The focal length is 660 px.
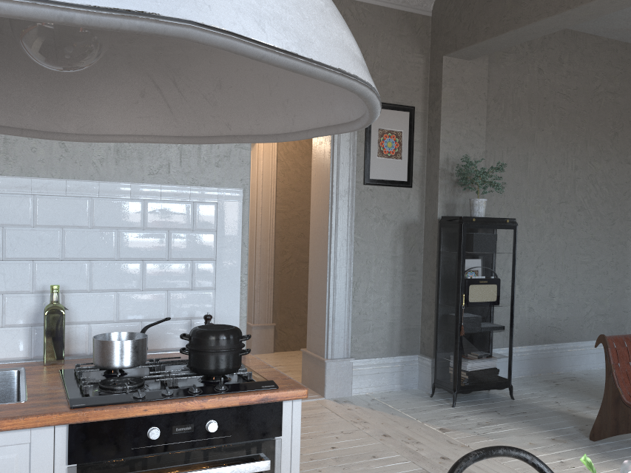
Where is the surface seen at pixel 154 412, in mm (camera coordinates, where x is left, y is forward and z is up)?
(459, 1919, -505)

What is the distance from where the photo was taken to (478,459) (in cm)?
135

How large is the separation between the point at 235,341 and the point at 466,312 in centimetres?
317

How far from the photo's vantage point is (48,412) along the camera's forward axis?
71.7 inches

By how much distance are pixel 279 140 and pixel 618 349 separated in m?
4.15

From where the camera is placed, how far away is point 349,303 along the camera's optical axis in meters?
5.22

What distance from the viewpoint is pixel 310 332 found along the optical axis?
5449mm

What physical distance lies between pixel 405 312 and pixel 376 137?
4.82ft

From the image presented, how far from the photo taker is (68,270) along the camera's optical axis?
2505 mm

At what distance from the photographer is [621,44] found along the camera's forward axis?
21.0 ft

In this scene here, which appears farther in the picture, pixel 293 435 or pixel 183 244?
pixel 183 244

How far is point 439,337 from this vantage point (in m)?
5.16

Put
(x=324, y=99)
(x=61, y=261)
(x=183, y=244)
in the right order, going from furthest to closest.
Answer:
(x=183, y=244), (x=61, y=261), (x=324, y=99)

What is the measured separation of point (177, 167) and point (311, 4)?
2.46 meters

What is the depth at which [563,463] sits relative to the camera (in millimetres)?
3763

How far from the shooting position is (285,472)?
2.12m

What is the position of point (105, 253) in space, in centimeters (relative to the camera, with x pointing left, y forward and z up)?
(79, 256, -7)

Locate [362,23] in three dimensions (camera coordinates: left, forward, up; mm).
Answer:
(-372, 5207, 1694)

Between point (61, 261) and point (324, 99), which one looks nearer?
point (324, 99)

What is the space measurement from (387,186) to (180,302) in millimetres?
2978

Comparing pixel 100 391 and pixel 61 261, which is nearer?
pixel 100 391

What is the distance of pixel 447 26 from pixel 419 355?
272 cm

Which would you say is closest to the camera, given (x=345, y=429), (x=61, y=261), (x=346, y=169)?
(x=61, y=261)
